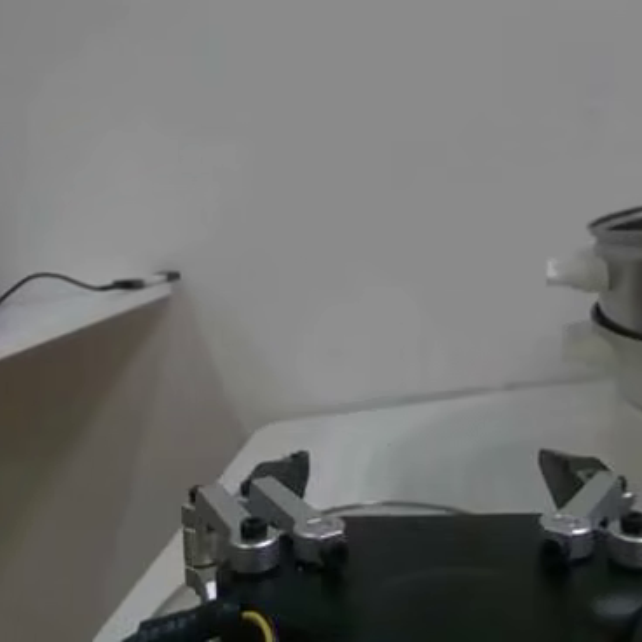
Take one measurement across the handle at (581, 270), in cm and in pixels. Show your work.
Real size ≈ 4.5 cm
Edge pixels: (546, 270), (607, 270)
Apparent size = 607 - 546 = 61 px
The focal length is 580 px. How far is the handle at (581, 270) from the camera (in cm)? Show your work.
Distance from the camera = focal length * real size / apparent size = 580 * 4.5 / 61 = 42.8 cm
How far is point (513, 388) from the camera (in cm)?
74.4
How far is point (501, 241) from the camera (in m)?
0.710
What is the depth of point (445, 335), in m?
0.742
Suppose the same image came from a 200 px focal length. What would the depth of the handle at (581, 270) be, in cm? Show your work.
Distance from the camera = focal length * real size / apparent size = 200 * 4.5 / 61 = 14.8 cm
